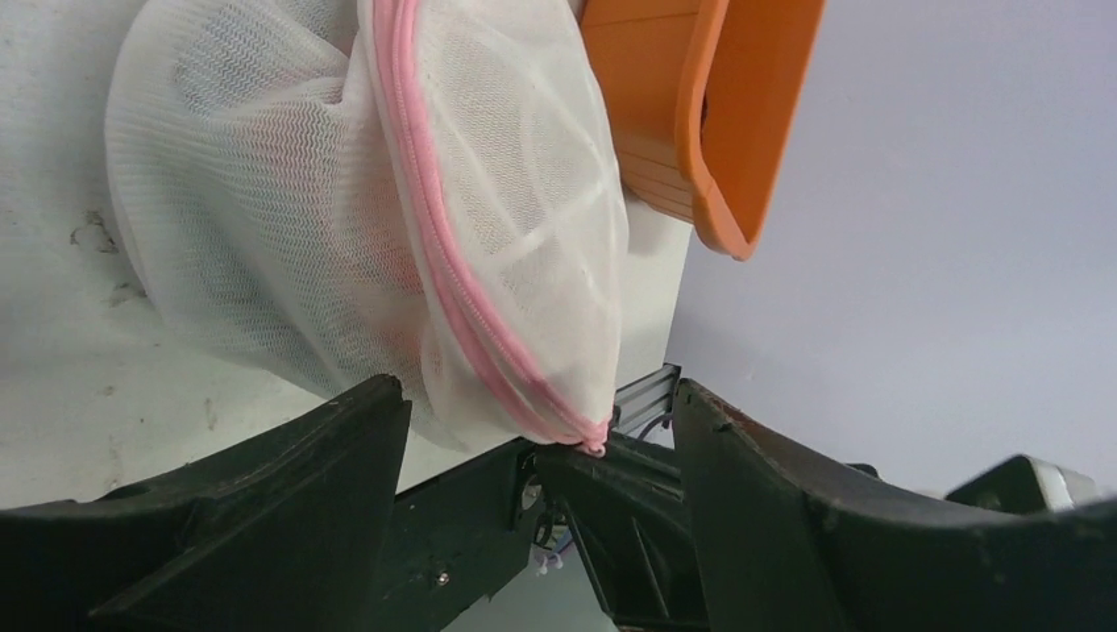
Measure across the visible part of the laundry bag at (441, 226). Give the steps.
Actual size: about 14.2 cm
Edges: (119, 226), (626, 226)
Apparent size = 626 - 119 = 507 px
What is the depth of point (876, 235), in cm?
66.4
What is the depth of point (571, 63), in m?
0.172
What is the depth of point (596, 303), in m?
0.168
